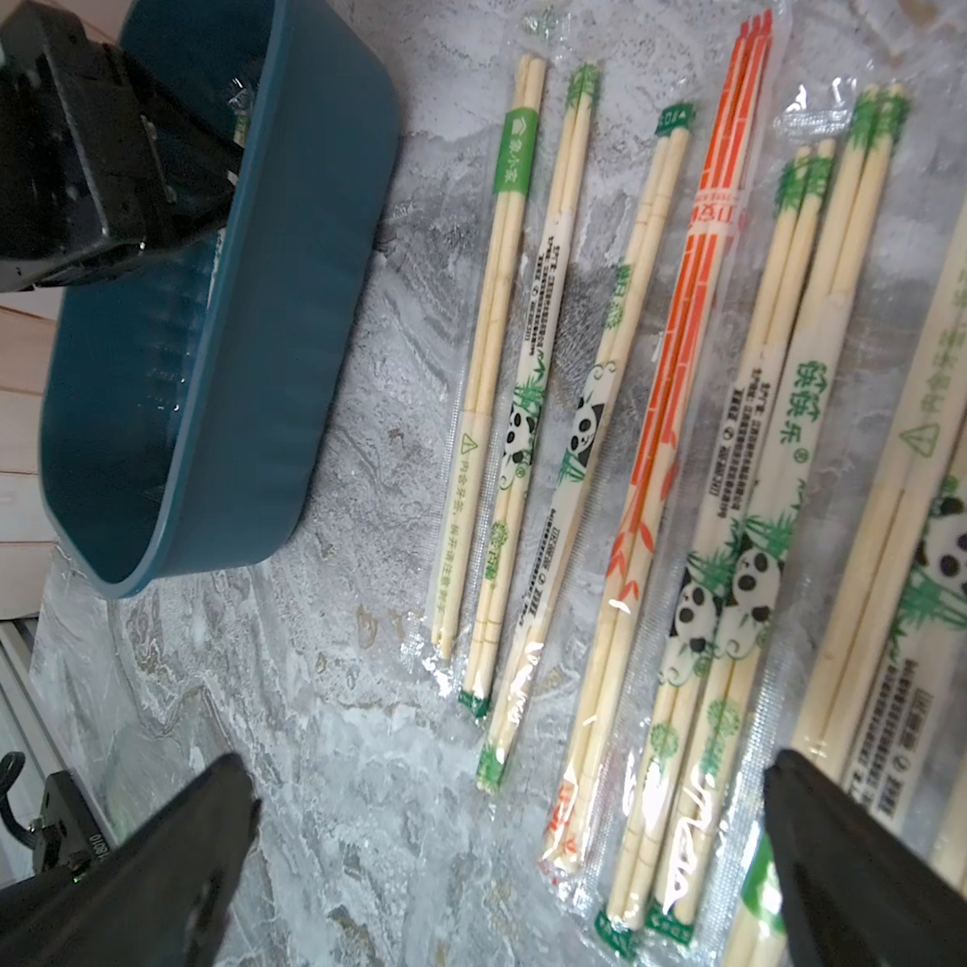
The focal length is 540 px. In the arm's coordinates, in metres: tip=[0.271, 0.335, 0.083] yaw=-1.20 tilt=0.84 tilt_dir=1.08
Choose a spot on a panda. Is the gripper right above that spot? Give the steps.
Panda: pixel (960, 535)
Where the gripper would land: (662, 706)
Error right in the picture ~ 0.067 m
Error up in the picture ~ 0.042 m
Picture right, in the arm's axes = (cos(yaw), sin(yaw)) = (cos(-1.20), sin(-1.20)) = (0.362, -0.932)
Picture up, in the arm's axes = (-sin(yaw), cos(yaw)) = (0.932, 0.362)
Move = error right * picture right + error up * picture up = 0.067 * (0.362, -0.932) + 0.042 * (0.932, 0.362) = (0.063, -0.047) m
Target = tip + move = (0.271, 0.335) + (0.063, -0.047) = (0.334, 0.288) m
Distance to move = sqrt(0.063**2 + (-0.047)**2) = 0.079 m
Lined up (within 0.02 m)? 0.079 >= 0.02, so no
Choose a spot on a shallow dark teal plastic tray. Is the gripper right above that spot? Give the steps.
Shallow dark teal plastic tray: pixel (176, 468)
Where the gripper would land: (662, 706)
Error right in the picture ~ -0.146 m
Error up in the picture ~ 0.064 m
Picture right, in the arm's axes = (cos(yaw), sin(yaw)) = (cos(-1.20), sin(-1.20)) = (0.362, -0.932)
Picture up, in the arm's axes = (-sin(yaw), cos(yaw)) = (0.932, 0.362)
Move = error right * picture right + error up * picture up = -0.146 * (0.362, -0.932) + 0.064 * (0.932, 0.362) = (0.007, 0.159) m
Target = tip + move = (0.271, 0.335) + (0.007, 0.159) = (0.278, 0.494) m
Distance to move = sqrt(0.007**2 + 0.159**2) = 0.159 m
Lined up (within 0.02 m)? 0.159 >= 0.02, so no
